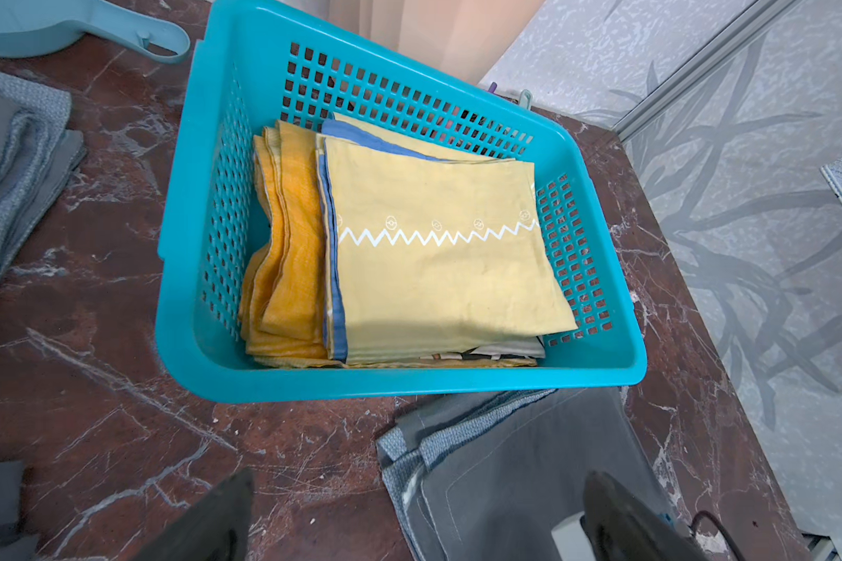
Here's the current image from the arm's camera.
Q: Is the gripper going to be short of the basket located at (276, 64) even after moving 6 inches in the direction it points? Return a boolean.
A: true
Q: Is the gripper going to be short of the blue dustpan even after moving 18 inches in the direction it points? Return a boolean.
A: false
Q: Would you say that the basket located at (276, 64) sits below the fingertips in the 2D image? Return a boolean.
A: false
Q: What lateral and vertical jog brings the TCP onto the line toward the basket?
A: left 4.3 inches, up 4.5 inches
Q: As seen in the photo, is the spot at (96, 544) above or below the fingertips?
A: below
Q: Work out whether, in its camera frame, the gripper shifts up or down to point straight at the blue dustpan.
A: up
